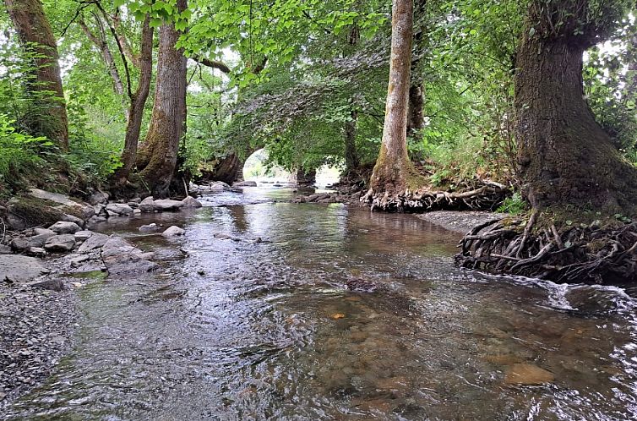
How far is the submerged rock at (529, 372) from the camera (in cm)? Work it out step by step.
Edges: (505, 374), (554, 376)
Physical size ~ 28.5 cm
Size in the image = sqrt((554 - 505)**2 + (376 - 374)**2) = 49 px
Focal length ~ 390 px
Depth = focal length * physical size / size in the image = 390 * 28.5 / 49 = 226.8 cm
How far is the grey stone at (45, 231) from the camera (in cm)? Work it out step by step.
Edges: (34, 232), (54, 232)
Physical size ~ 33.2 cm
Size in the image = 54 - 34 = 20 px
Depth = focal length * physical size / size in the image = 390 * 33.2 / 20 = 647.4 cm
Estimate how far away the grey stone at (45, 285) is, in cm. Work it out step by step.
Edges: (30, 285), (64, 285)
Physical size ~ 32.9 cm
Size in the image = 64 - 30 = 34 px
Depth = focal length * physical size / size in the image = 390 * 32.9 / 34 = 377.4 cm
